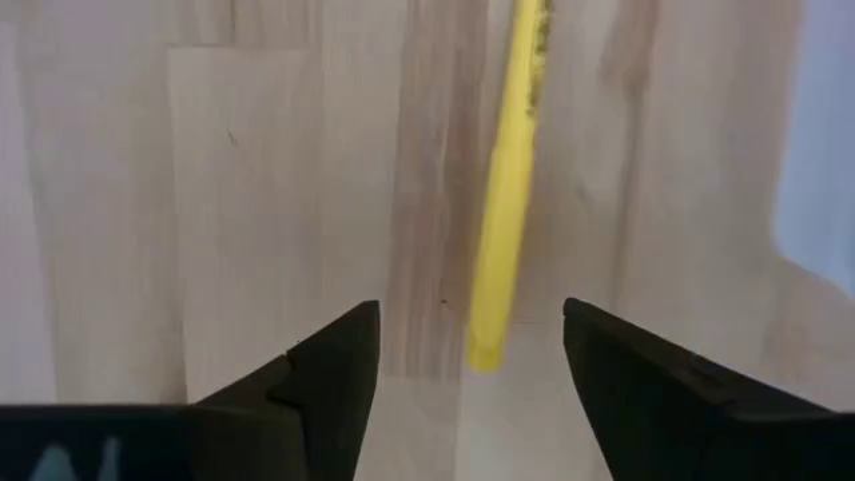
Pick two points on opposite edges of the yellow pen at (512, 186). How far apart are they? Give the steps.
Real size ≈ 1.2 cm
Edge pixels: (488, 182), (530, 189)
Apparent size = √((530 − 488)² + (189 − 182)²) = 43 px
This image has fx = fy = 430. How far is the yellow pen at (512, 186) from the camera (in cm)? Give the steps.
Distance from the camera = focal length × real size ÷ apparent size = 430 × 1.2 ÷ 43 = 12.0 cm
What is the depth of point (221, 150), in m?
0.131
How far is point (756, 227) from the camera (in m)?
0.128
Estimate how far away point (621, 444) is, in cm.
8.0
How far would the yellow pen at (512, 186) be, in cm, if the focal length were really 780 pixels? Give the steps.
Distance from the camera = focal length × real size ÷ apparent size = 780 × 1.2 ÷ 43 = 21.8 cm
